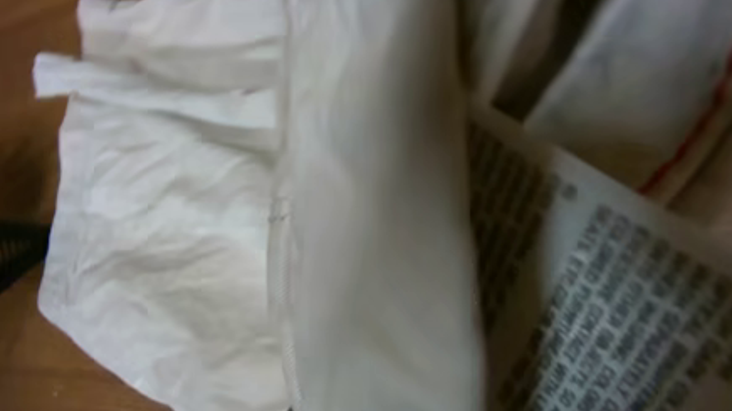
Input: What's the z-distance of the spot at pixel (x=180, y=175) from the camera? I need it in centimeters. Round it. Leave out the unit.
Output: 37
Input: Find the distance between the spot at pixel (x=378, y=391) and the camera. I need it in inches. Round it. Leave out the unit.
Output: 3
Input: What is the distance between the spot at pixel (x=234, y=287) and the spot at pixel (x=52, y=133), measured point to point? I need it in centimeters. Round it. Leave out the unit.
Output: 20
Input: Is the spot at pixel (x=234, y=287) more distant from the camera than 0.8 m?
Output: no
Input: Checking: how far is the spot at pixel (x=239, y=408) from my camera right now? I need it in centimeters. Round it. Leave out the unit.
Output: 35
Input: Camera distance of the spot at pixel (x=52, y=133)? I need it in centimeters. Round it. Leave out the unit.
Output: 42
